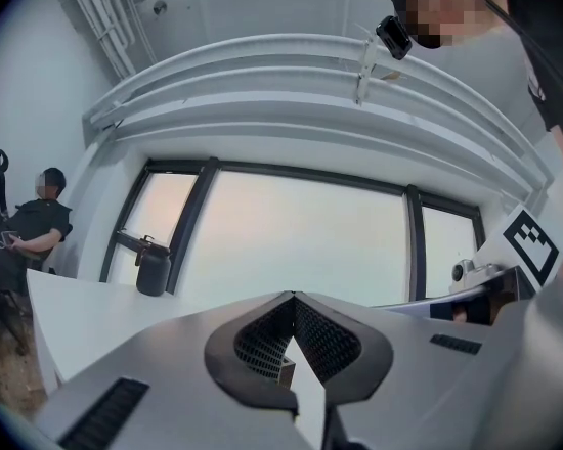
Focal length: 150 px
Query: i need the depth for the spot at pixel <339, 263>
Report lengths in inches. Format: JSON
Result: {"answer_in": 37.8}
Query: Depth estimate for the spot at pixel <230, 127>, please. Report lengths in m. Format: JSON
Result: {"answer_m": 0.989}
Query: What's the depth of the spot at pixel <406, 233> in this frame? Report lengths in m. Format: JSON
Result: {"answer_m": 0.934}
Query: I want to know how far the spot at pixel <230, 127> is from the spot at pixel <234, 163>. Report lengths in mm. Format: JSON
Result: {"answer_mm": 306}
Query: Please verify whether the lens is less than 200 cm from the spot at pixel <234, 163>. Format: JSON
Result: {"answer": true}
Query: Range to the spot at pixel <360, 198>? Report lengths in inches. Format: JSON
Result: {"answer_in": 42.1}
